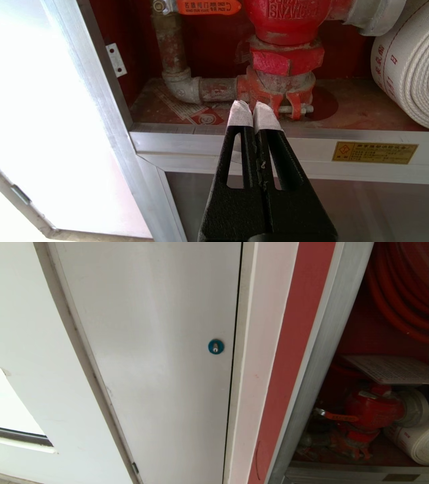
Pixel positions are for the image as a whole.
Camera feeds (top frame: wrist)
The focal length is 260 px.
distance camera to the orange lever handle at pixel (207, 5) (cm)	27.4
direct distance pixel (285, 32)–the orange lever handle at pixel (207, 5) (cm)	8.9
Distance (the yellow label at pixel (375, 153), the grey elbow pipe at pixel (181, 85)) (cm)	26.8
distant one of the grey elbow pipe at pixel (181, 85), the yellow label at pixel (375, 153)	grey elbow pipe
